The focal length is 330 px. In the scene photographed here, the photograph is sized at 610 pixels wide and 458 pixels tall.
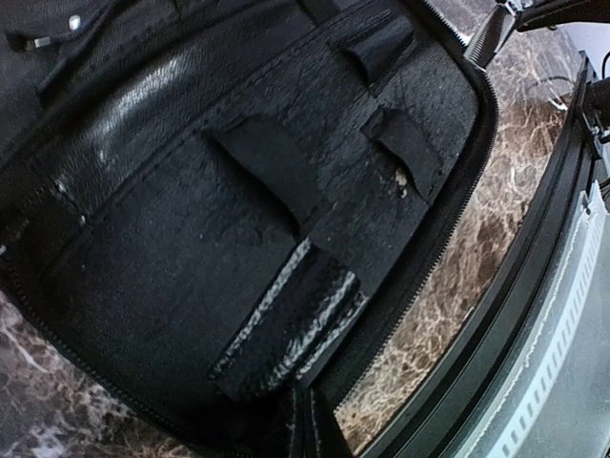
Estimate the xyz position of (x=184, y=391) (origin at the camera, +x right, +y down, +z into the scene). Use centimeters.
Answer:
(-3.4, 4.9, 8.6)

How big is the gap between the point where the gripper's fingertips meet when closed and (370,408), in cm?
3.9

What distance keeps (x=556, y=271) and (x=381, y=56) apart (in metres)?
0.191

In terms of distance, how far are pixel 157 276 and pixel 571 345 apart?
29.3 centimetres

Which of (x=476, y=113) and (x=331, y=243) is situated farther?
(x=476, y=113)

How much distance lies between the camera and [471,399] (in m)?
0.137

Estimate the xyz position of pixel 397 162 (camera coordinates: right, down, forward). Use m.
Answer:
(0.040, -0.026, 0.123)

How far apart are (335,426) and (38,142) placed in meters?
0.111

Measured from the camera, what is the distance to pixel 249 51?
10.4 cm

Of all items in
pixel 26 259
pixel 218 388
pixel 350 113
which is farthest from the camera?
pixel 350 113

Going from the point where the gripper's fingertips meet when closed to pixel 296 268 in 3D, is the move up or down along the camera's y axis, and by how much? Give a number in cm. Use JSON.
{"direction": "up", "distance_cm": 4.2}

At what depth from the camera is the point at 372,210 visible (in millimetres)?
117

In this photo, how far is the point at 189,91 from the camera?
9.4cm

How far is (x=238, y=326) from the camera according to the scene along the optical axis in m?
0.094

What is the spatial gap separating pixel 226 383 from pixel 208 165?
0.216 feet

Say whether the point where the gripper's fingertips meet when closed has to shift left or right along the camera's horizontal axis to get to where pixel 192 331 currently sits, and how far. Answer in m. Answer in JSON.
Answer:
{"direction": "left", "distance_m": 0.033}

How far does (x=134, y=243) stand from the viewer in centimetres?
8.5

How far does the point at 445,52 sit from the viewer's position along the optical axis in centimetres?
14.9

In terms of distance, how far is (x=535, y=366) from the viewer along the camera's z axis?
0.162 meters

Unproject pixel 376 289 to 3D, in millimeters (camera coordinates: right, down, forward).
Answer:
(29, 22, 115)

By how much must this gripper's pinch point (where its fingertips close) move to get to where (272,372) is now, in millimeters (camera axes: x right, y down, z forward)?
(-10, -10, 2)

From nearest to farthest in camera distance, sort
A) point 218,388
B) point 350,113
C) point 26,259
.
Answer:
point 26,259, point 218,388, point 350,113

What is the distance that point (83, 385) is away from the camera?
7.8 centimetres

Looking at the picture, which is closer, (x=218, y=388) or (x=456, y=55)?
(x=218, y=388)

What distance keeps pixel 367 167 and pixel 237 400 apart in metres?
0.092

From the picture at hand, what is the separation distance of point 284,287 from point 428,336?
0.241ft

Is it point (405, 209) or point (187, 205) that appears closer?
point (187, 205)
